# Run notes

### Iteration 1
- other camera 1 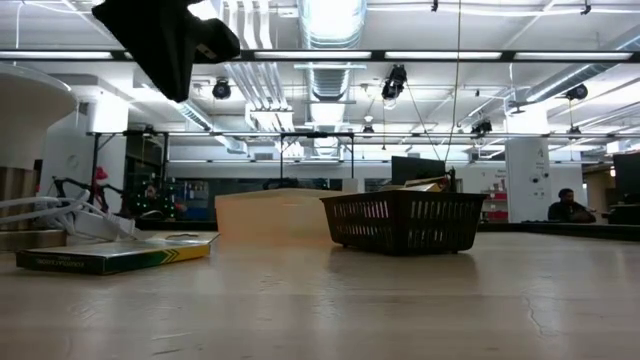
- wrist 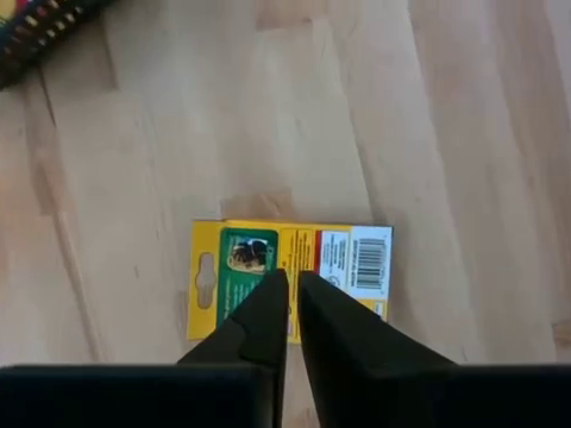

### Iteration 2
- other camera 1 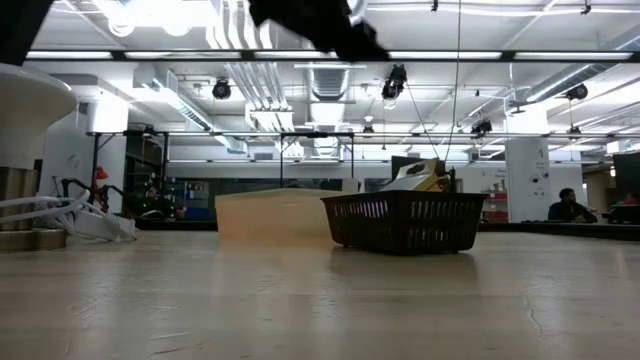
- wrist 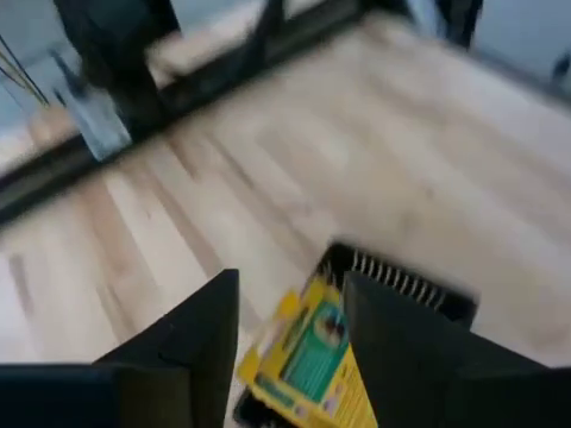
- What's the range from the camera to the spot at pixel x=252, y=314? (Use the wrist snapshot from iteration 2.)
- 342 mm
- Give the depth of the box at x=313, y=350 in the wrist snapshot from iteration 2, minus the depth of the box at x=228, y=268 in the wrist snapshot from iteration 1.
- 42 mm
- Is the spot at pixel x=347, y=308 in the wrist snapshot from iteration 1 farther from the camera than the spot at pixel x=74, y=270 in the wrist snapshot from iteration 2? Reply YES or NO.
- NO
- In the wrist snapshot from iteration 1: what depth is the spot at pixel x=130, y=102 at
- 227 mm
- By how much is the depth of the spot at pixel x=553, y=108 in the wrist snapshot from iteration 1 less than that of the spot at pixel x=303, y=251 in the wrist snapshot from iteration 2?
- 124 mm
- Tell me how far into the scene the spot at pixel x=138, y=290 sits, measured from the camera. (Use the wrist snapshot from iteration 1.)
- 233 mm
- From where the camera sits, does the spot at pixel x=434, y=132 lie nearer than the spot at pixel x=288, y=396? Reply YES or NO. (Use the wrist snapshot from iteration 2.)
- NO
